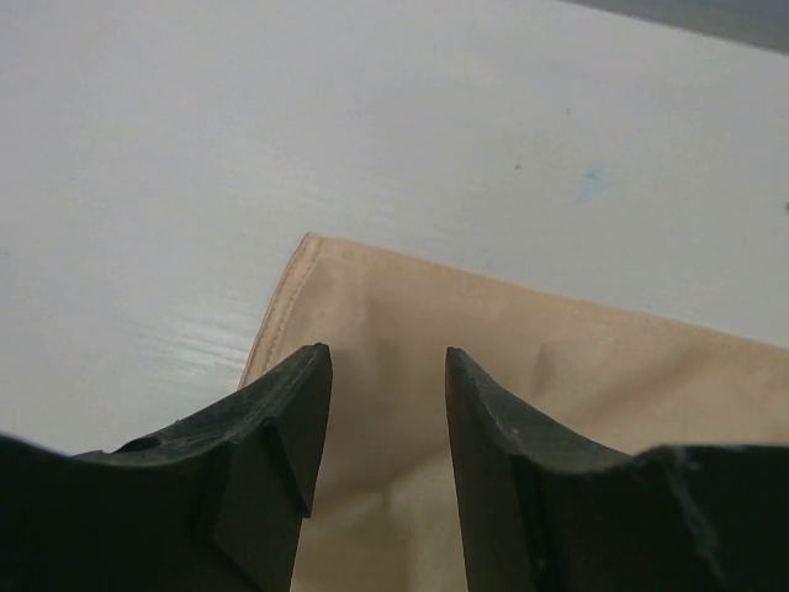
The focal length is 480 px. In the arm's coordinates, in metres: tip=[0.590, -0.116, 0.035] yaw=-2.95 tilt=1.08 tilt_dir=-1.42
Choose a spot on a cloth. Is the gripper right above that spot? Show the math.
Cloth: at (636, 381)
Going straight down, the gripper lands at: (381, 358)
Error right in the image ≈ 0.095 m
Error up in the image ≈ -0.007 m
Image right, in the arm's axes = (cos(yaw), sin(yaw)) = (cos(-2.95), sin(-2.95)) = (-0.982, -0.190)
Image up, in the arm's axes = (-sin(yaw), cos(yaw)) = (0.190, -0.982)
Move = error right × image right + error up × image up = 0.095 × (-0.982, -0.190) + (-0.007) × (0.190, -0.982) = (-0.095, -0.011) m
Target = tip + move = (0.590, -0.116) + (-0.095, -0.011) = (0.495, -0.127) m
Distance to move = √((-0.095)² + (-0.011)²) = 0.096 m
Lined up (within 0.02 m)? 0.096 ≥ 0.02, so no
